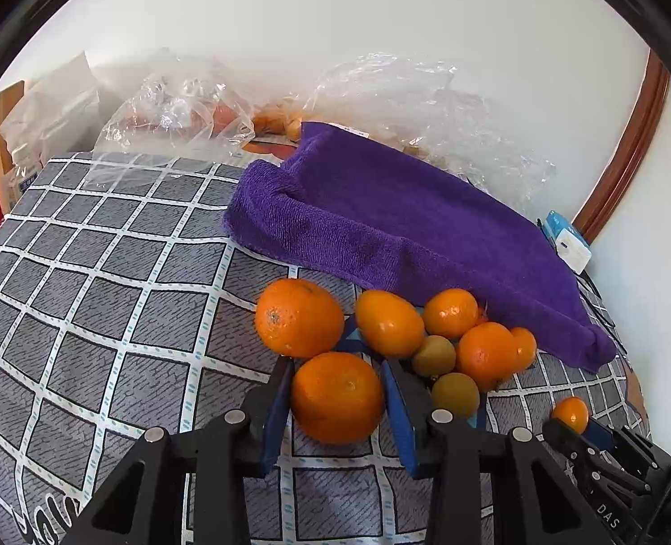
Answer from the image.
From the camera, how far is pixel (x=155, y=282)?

Around 13.0 centimetres.

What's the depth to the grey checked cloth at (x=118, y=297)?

Around 11.5 centimetres.

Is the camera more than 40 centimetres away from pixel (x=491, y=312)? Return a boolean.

False

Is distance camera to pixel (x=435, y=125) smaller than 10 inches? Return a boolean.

False

